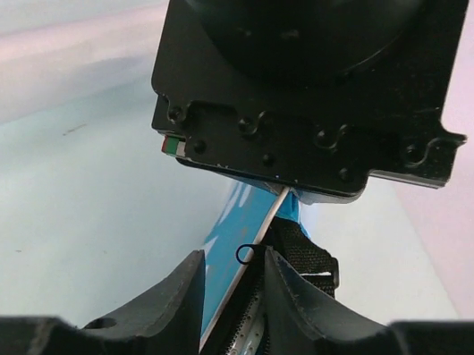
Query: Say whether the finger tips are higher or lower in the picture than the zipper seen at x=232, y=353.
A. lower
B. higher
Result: B. higher
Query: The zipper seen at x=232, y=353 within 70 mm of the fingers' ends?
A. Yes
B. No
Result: A. Yes
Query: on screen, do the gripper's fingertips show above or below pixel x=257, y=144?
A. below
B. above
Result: A. below
